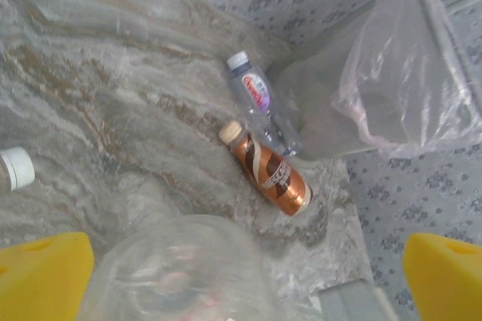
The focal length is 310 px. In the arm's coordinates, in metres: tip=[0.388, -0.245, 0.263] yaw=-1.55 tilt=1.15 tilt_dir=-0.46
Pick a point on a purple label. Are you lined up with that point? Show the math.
Purple label: at (255, 86)
Going straight down, the gripper lands at: (23, 282)
Gap right in the picture ≈ 0.213 m
Gap up in the picture ≈ 0.274 m
Picture right, in the arm's axes = (cos(yaw), sin(yaw)) = (cos(-1.55), sin(-1.55)) = (0.021, -1.000)
Picture up, in the arm's axes = (-sin(yaw), cos(yaw)) = (1.000, 0.021)
Move = gap right × picture right + gap up × picture up = 0.213 × (0.021, -1.000) + 0.274 × (1.000, 0.021) = (0.278, -0.207) m
New position = tip + move = (0.388, -0.245) + (0.278, -0.207) = (0.666, -0.452) m
Distance to move = √(0.278² + (-0.207)²) = 0.347 m
Lined up (within 0.02 m)? 0.347 ≥ 0.02, so no
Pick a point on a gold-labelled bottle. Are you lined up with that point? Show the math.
Gold-labelled bottle: at (269, 172)
Going straight down, the gripper lands at: (23, 282)
Gap right in the picture ≈ 0.245 m
Gap up in the picture ≈ 0.148 m
Picture right, in the arm's axes = (cos(yaw), sin(yaw)) = (cos(-1.55), sin(-1.55)) = (0.021, -1.000)
Picture up, in the arm's axes = (-sin(yaw), cos(yaw)) = (1.000, 0.021)
Move = gap right × picture right + gap up × picture up = 0.245 × (0.021, -1.000) + 0.148 × (1.000, 0.021) = (0.153, -0.242) m
New position = tip + move = (0.388, -0.245) + (0.153, -0.242) = (0.541, -0.487) m
Distance to move = √(0.153² + (-0.242)²) = 0.286 m
Lined up (within 0.02 m)? 0.286 ≥ 0.02, so no
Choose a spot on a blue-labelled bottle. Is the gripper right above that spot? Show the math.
Blue-labelled bottle: at (269, 120)
Going straight down, the gripper lands at: (23, 282)
Gap right in the picture ≈ 0.257 m
Gap up in the picture ≈ 0.240 m
Picture right, in the arm's axes = (cos(yaw), sin(yaw)) = (cos(-1.55), sin(-1.55)) = (0.021, -1.000)
Picture up, in the arm's axes = (-sin(yaw), cos(yaw)) = (1.000, 0.021)
Move = gap right × picture right + gap up × picture up = 0.257 × (0.021, -1.000) + 0.240 × (1.000, 0.021) = (0.245, -0.252) m
New position = tip + move = (0.388, -0.245) + (0.245, -0.252) = (0.633, -0.497) m
Distance to move = √(0.245² + (-0.252)²) = 0.351 m
Lined up (within 0.02 m)? 0.351 ≥ 0.02, so no
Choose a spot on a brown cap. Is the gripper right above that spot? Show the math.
Brown cap: at (232, 128)
Going straight down, the gripper lands at: (23, 282)
Gap right in the picture ≈ 0.187 m
Gap up in the picture ≈ 0.199 m
Picture right, in the arm's axes = (cos(yaw), sin(yaw)) = (cos(-1.55), sin(-1.55)) = (0.021, -1.000)
Picture up, in the arm's axes = (-sin(yaw), cos(yaw)) = (1.000, 0.021)
Move = gap right × picture right + gap up × picture up = 0.187 × (0.021, -1.000) + 0.199 × (1.000, 0.021) = (0.203, -0.183) m
New position = tip + move = (0.388, -0.245) + (0.203, -0.183) = (0.591, -0.428) m
Distance to move = √(0.203² + (-0.183)²) = 0.273 m
Lined up (within 0.02 m)? 0.273 ≥ 0.02, so no
